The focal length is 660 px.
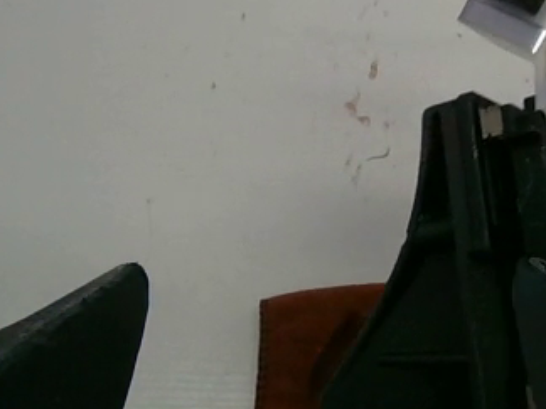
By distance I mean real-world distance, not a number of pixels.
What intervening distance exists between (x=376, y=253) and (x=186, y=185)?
12.2cm

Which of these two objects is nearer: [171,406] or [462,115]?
[462,115]

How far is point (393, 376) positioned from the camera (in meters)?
0.206

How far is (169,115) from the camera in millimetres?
433

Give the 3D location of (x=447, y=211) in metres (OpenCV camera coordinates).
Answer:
(0.051, 0.002, 0.190)

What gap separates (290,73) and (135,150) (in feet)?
0.367

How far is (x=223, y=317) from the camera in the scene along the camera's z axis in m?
0.372

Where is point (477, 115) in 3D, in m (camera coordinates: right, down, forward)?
(0.057, -0.025, 0.177)

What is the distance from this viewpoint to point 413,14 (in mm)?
454

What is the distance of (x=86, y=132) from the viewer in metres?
0.433

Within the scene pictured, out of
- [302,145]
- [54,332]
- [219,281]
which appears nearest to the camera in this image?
[54,332]

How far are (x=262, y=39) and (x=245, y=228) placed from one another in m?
0.142

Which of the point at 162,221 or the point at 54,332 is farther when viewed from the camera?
the point at 162,221

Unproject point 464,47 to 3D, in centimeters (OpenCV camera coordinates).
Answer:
(13.2, -10.9, 43.8)

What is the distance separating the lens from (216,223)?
0.397m

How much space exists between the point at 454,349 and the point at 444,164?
2.12 inches

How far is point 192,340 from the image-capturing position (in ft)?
1.208

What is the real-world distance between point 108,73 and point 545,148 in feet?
1.126

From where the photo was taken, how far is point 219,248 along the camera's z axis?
15.36 inches

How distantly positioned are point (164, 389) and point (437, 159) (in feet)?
0.740

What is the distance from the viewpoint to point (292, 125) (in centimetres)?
42.2

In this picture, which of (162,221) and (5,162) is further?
(5,162)

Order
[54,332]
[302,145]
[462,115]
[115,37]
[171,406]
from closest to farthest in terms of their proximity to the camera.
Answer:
[54,332] → [462,115] → [171,406] → [302,145] → [115,37]
